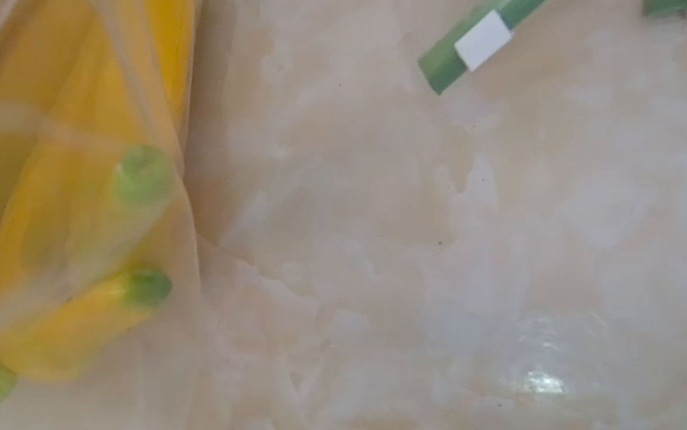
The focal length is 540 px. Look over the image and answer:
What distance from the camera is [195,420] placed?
7.09 inches

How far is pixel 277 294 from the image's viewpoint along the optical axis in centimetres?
18.9

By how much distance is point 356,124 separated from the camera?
205 millimetres

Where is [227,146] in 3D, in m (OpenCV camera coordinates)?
(-0.048, -0.025, 0.216)

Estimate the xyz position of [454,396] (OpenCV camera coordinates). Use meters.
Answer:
(0.033, 0.053, 0.163)

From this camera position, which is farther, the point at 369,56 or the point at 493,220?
the point at 369,56

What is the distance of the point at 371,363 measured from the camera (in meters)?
0.173

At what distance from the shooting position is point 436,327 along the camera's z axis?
0.171 meters

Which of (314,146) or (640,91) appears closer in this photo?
(640,91)

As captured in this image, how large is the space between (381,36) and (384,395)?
0.126 meters

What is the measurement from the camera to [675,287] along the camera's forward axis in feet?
0.525

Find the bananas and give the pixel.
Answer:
[76, 134]

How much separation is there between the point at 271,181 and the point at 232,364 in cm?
6.6

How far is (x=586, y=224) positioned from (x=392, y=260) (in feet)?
0.196

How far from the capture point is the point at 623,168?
175mm

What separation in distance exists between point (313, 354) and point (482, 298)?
58 mm

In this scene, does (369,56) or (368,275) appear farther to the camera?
(369,56)

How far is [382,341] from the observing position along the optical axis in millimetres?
174
